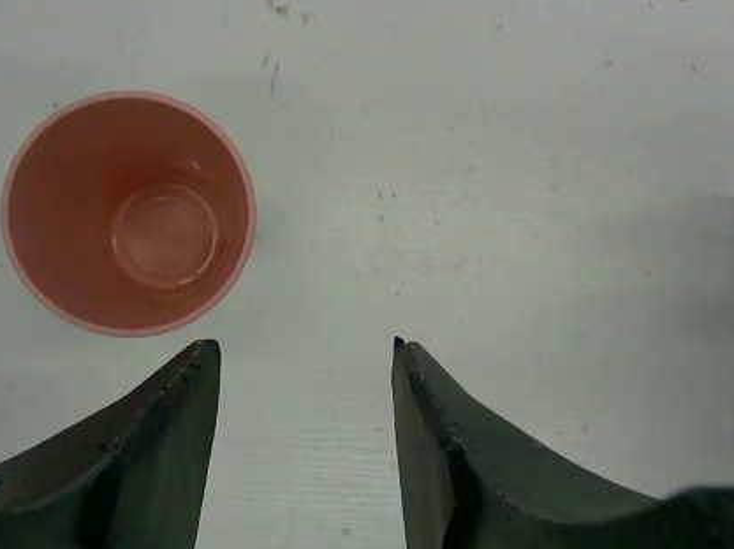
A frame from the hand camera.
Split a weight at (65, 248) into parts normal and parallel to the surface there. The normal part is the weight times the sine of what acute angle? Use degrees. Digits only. 2
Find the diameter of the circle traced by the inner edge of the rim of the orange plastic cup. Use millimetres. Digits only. 80
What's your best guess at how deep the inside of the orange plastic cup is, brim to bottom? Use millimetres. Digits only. 145
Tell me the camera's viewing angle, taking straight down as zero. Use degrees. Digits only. 10
